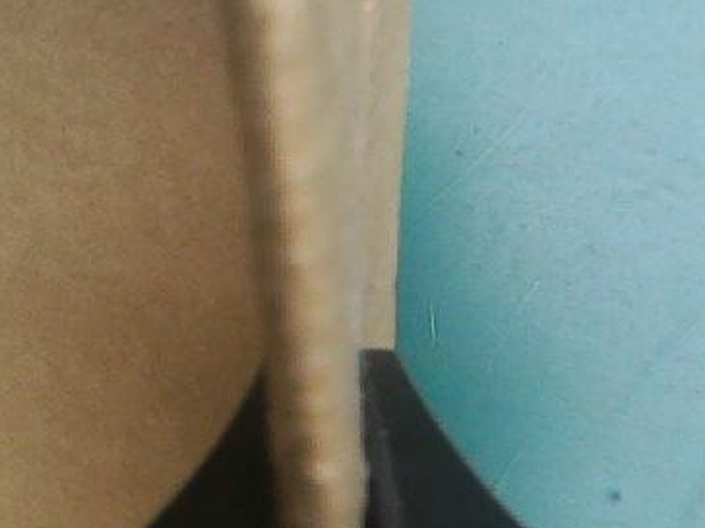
The point at (x=554, y=327) — depth in centimetres?
31.5 centimetres
Estimate the camera's range to the point at (x=632, y=312). Give it in centimetres.
31.3 centimetres
In terms of distance to the camera, which is greater: the point at (x=407, y=399) or the point at (x=574, y=155)?
The point at (x=574, y=155)
Quick one: depth of the point at (x=702, y=215) in centimetres?
31.1 centimetres
